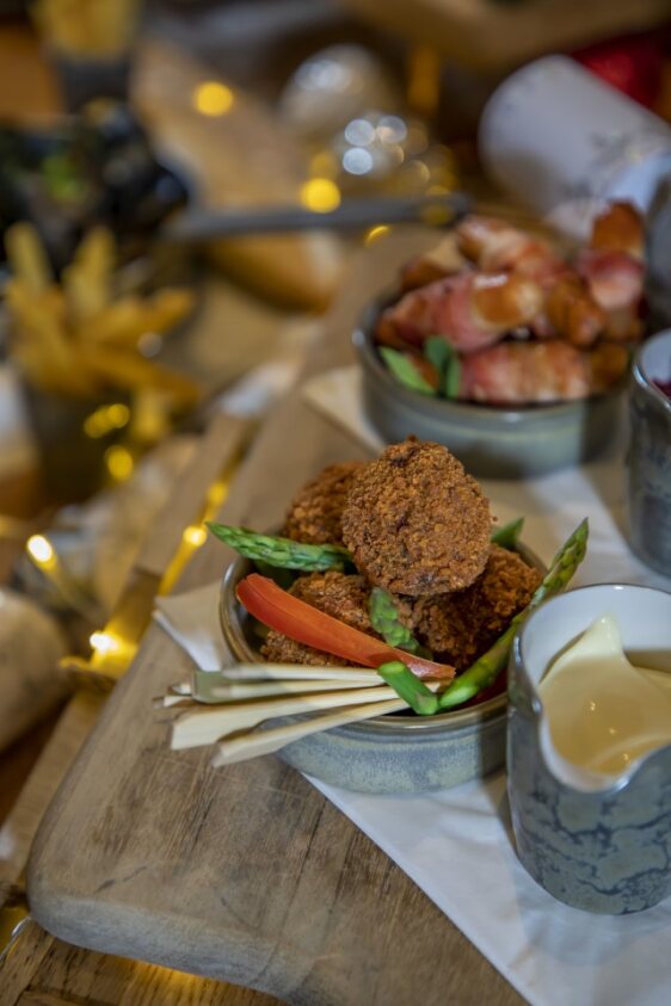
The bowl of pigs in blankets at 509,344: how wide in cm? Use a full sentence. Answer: The real width of the bowl of pigs in blankets at 509,344 is roughly 12.2 cm.
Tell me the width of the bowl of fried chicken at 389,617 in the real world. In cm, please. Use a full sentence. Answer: The real width of the bowl of fried chicken at 389,617 is roughly 12.3 cm.
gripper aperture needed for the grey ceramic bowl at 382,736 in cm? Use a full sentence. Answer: From the image, the width of the grey ceramic bowl at 382,736 is estimated at 10.9 cm.
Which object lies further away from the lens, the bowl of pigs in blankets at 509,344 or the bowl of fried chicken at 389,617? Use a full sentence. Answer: Of the bowl of pigs in blankets at 509,344 and the bowl of fried chicken at 389,617, the more remote from the camera is the bowl of pigs in blankets.
